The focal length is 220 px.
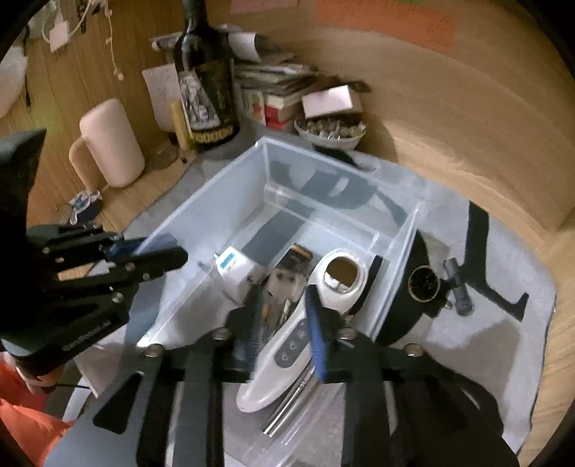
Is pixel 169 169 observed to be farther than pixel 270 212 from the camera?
Yes

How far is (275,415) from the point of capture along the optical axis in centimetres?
12.5

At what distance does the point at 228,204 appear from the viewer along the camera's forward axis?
206 millimetres

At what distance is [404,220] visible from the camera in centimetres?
17.5

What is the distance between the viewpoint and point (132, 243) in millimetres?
134

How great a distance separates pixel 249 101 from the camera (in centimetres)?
28.7

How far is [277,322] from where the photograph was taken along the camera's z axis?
0.546ft

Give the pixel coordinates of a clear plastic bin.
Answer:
(201,216)

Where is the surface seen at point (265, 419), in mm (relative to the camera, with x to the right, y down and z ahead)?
(-12, 139, 129)

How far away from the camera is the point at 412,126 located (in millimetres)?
269

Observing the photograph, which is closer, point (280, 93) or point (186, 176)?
point (280, 93)

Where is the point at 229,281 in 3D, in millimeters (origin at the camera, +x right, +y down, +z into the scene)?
(-39, 33, 162)

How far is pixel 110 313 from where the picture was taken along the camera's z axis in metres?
0.084

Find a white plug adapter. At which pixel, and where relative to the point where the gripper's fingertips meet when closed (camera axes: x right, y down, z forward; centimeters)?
(234, 269), offset (-3.6, -1.3, 3.4)

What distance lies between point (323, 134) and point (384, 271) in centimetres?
19.5

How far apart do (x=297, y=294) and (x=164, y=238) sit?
11.4cm

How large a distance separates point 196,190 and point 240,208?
96mm

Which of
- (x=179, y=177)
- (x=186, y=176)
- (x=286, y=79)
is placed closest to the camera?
(x=286, y=79)

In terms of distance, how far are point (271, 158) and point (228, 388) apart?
0.218 m
